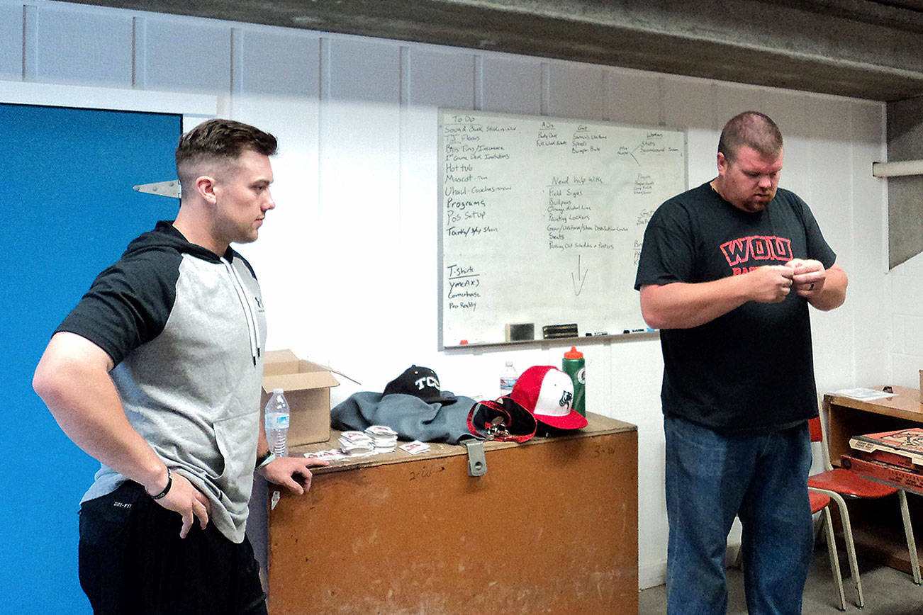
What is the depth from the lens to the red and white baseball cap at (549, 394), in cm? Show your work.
Edge pixels: (516, 380), (586, 424)
Actual size across the line of sight ≈ 27.6 cm
Apparent size = √((586 - 516)² + (424 - 380)²) = 83 px
Focal length ≈ 730 px
Distance = focal length · actual size / apparent size = 730 · 27.6 / 83 = 242.7 cm
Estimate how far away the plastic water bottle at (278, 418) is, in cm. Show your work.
Edge pixels: (277, 388), (277, 457)
Actual size across the line of sight ≈ 20.2 cm
Apparent size = 457 - 388 = 69 px
Distance = focal length · actual size / apparent size = 730 · 20.2 / 69 = 213.7 cm
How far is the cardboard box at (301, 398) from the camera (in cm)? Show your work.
Edge pixels: (290, 350), (290, 448)
Actual size across the line of sight ≈ 30.3 cm
Apparent size = 448 - 350 = 98 px
Distance = focal length · actual size / apparent size = 730 · 30.3 / 98 = 225.7 cm
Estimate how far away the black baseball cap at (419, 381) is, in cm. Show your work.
Edge pixels: (384, 388), (455, 399)
Actual size across the line of sight ≈ 25.6 cm
Apparent size = √((455 - 384)² + (399 - 388)²) = 72 px
Distance = focal length · actual size / apparent size = 730 · 25.6 / 72 = 259.6 cm
